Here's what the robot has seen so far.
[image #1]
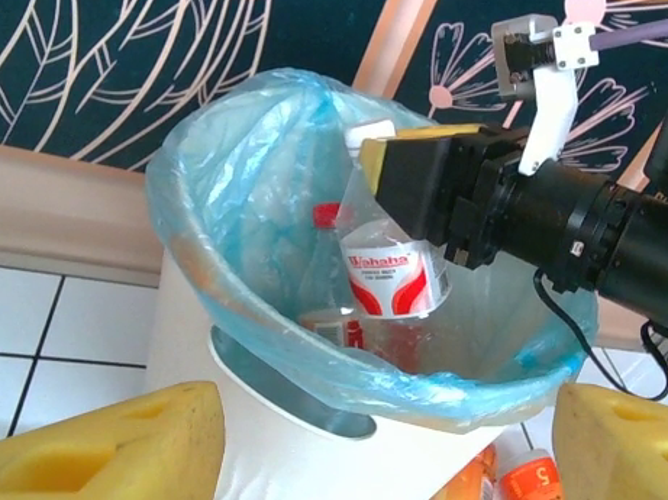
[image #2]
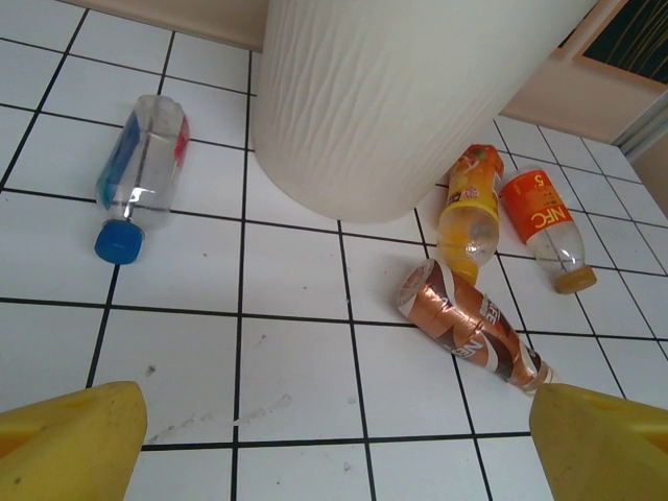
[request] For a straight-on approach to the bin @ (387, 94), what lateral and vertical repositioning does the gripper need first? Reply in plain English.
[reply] About 3.7 cm to the right and 4.2 cm up.
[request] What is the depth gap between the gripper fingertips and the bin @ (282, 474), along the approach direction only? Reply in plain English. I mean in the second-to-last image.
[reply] 13.2 cm ahead.
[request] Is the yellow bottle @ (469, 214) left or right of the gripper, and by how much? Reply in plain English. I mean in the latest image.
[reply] It comes to 14.1 cm to the right.
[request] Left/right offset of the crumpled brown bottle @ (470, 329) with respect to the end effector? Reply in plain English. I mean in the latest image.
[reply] About 11.5 cm to the right, I think.
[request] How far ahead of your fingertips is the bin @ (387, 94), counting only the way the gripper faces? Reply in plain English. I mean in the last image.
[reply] Estimated 25.5 cm.
